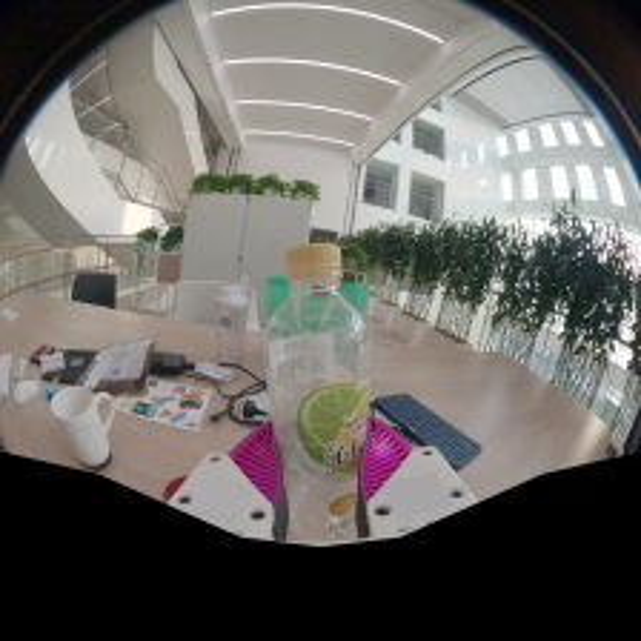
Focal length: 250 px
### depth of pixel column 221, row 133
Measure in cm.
563.9 cm.

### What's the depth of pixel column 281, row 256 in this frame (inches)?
114.1 in.

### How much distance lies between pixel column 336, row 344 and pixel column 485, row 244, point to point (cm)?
294.6 cm.

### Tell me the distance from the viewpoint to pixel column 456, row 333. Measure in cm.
287.5 cm.

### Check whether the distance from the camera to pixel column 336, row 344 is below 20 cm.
Yes.

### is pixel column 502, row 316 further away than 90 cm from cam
Yes.

